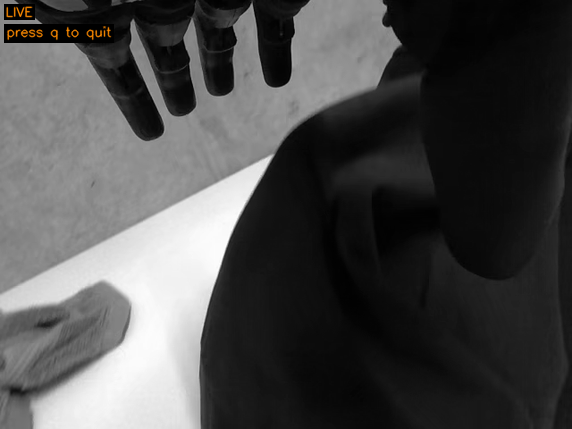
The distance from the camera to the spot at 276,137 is 72 cm.
